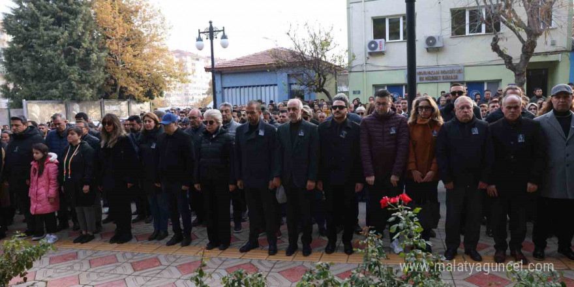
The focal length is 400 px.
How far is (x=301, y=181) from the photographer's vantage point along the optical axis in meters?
5.52

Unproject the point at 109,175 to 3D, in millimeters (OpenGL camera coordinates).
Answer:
(-2896, -528, -6598)

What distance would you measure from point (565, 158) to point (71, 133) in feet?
23.7

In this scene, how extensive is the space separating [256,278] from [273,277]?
1.81 m

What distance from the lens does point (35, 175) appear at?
6.89m

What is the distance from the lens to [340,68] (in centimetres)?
1909

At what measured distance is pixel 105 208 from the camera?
9.01 meters

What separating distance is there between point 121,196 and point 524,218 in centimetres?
590

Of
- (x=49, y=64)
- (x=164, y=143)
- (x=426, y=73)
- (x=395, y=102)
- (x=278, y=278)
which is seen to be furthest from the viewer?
(x=49, y=64)

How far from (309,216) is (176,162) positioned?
2226mm

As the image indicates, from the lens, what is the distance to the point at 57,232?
747 cm

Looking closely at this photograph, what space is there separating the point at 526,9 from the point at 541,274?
13.6m

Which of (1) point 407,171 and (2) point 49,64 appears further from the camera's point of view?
(2) point 49,64

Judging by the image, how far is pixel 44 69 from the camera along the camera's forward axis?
94.2 feet

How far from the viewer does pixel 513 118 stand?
496cm

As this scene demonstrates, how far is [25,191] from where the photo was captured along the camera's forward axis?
7.35 metres

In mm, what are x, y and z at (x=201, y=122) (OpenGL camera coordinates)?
(-1569, 388, -7383)

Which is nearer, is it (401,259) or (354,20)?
(401,259)

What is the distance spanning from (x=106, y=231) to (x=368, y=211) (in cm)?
473

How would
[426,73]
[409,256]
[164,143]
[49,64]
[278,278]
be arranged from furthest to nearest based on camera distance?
[49,64], [426,73], [164,143], [278,278], [409,256]

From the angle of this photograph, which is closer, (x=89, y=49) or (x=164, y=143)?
(x=164, y=143)

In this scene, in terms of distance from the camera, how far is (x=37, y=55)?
28.6m

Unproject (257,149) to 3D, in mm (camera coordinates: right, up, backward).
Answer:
(-411, -79, -5715)
